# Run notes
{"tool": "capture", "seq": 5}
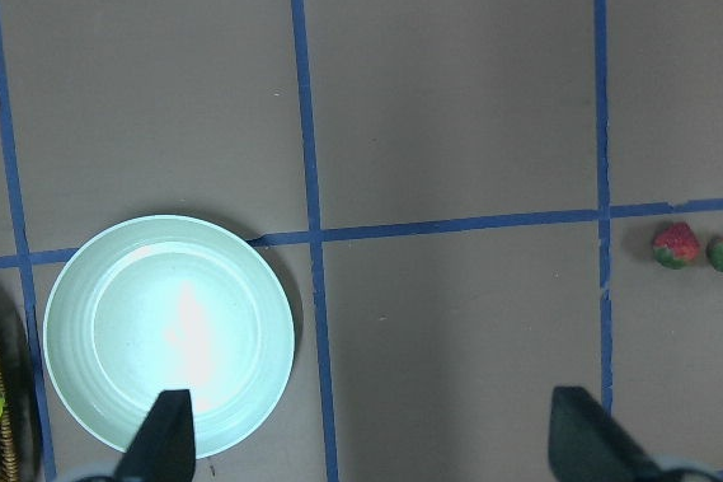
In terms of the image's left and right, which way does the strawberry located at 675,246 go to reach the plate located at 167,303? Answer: left
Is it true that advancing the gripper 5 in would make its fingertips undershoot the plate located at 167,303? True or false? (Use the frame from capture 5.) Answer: true
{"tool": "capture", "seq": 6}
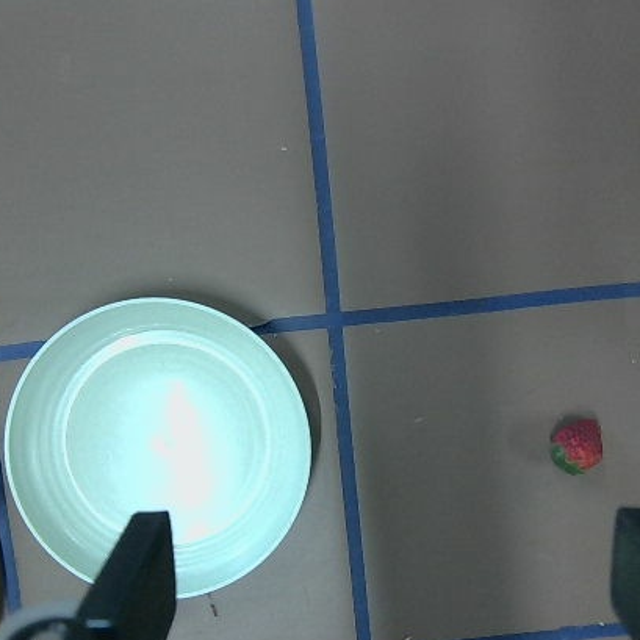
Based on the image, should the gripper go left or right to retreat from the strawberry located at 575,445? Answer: left
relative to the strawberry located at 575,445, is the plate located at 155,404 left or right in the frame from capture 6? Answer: left
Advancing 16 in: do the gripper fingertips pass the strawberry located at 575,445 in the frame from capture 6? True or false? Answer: true
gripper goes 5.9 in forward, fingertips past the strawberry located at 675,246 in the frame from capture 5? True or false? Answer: false
